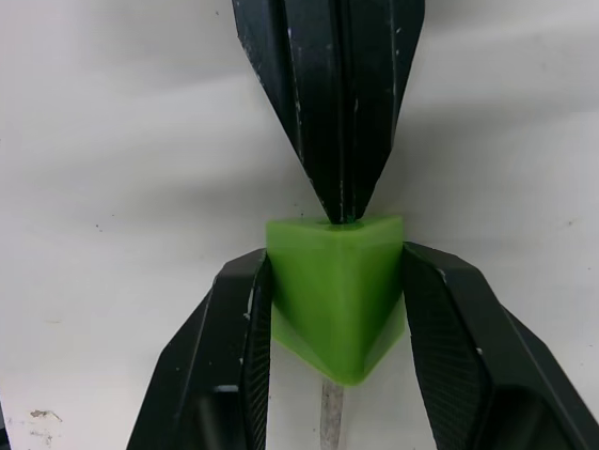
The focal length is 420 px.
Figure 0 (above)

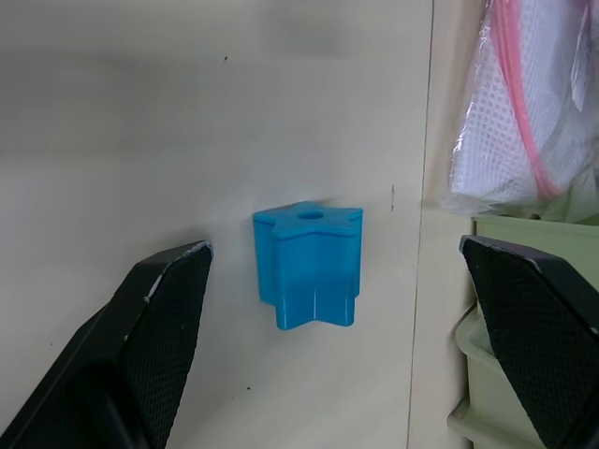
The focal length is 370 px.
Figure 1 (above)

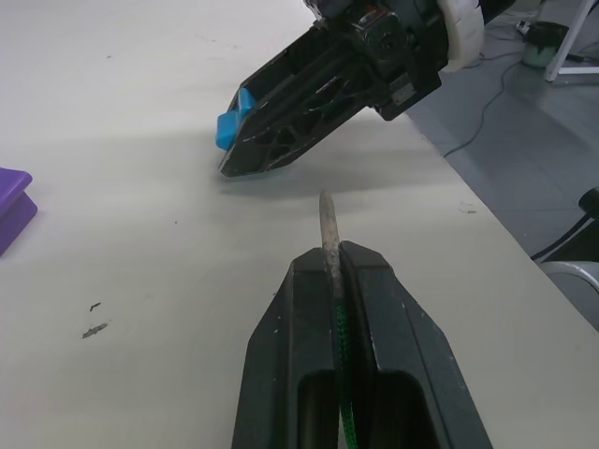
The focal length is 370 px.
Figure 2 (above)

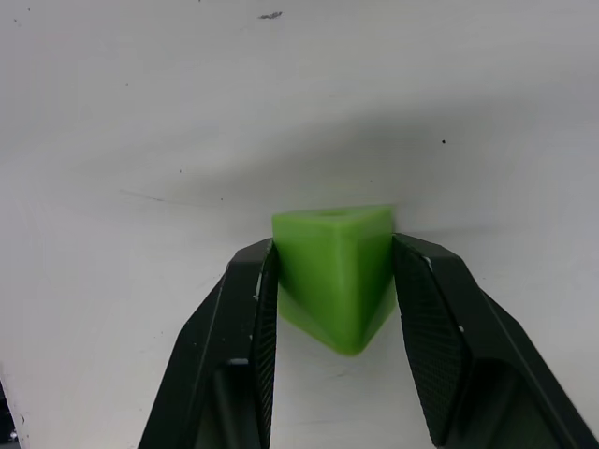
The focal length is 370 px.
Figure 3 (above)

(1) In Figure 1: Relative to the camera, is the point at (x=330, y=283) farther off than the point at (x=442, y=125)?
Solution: No.
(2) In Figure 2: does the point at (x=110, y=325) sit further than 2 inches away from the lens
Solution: Yes.
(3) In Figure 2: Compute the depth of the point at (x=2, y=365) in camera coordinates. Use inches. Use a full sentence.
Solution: The point at (x=2, y=365) lies at roughly 4.3 inches from the camera.
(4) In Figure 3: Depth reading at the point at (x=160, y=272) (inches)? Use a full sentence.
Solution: The scene depth at the point at (x=160, y=272) is 4.0 inches.
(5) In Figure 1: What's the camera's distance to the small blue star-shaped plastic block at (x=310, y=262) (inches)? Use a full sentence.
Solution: From the lens, the small blue star-shaped plastic block at (x=310, y=262) is about 4.1 inches away.
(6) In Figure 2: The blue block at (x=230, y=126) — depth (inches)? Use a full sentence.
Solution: The distance between the camera and the blue block at (x=230, y=126) comes out to 6.6 inches.
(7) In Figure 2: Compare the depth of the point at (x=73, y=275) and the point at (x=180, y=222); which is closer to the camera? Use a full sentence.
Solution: Between the point at (x=73, y=275) and the point at (x=180, y=222), the lens is nearest to the point at (x=73, y=275).
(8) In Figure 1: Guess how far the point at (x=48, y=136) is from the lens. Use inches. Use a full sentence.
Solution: The point at (x=48, y=136) lies at roughly 3.0 inches from the camera.
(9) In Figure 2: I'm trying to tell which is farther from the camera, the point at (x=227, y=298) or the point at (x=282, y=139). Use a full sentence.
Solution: Of the point at (x=227, y=298) and the point at (x=282, y=139), the one with the larger depth is the point at (x=282, y=139).
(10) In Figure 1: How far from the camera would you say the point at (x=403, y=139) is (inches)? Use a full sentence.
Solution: Seen from the camera, the point at (x=403, y=139) lies at a depth of 6.6 inches.
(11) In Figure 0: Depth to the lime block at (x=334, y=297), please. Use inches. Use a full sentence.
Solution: From where the picture was taken, the lime block at (x=334, y=297) is about 3.1 inches away.
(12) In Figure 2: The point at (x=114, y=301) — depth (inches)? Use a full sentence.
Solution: Looking through the camera, the point at (x=114, y=301) is about 5.0 inches away.
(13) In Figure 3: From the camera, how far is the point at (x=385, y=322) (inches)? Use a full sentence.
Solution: The photo places the point at (x=385, y=322) at a depth of 3.6 inches.
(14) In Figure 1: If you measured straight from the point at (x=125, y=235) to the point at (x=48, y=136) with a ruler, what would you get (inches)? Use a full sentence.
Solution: From the point at (x=125, y=235) to the point at (x=48, y=136) it is 1.1 inches.
